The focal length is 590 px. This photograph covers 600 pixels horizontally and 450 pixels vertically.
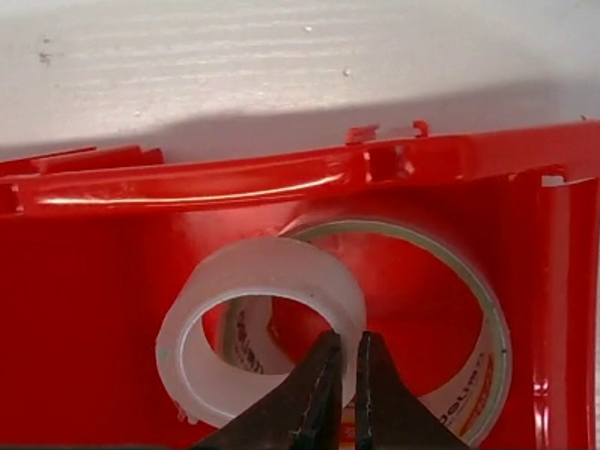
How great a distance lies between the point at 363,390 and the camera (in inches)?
3.95

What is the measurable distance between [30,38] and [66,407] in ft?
0.406

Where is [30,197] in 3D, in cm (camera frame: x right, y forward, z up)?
(-6.0, 14.2, 0.6)

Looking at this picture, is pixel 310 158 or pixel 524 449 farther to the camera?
pixel 524 449

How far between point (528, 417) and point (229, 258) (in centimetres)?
9.8

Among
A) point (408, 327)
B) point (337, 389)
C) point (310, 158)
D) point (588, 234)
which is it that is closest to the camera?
point (337, 389)

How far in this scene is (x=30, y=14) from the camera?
21.4cm

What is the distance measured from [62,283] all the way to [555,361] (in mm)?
148

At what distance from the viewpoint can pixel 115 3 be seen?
20.7 cm

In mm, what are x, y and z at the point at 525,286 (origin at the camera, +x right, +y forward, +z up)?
(64, 160, -17)

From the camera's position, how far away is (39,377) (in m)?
0.179

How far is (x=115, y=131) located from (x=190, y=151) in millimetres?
28

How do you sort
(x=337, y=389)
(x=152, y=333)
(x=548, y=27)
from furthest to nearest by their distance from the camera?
1. (x=152, y=333)
2. (x=548, y=27)
3. (x=337, y=389)

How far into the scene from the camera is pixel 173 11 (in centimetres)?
20.3

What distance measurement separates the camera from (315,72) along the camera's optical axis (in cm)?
19.7

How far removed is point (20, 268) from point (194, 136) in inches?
2.77

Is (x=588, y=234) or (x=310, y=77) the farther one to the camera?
(x=310, y=77)

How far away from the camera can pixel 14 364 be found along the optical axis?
172mm

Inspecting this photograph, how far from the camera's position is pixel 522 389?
164 millimetres

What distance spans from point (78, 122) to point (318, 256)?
11.3 centimetres

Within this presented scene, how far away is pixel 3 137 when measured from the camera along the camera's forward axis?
0.227 meters

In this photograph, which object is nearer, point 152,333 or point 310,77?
point 310,77

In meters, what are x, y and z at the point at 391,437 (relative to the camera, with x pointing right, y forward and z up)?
(0.013, 0.079, -0.029)
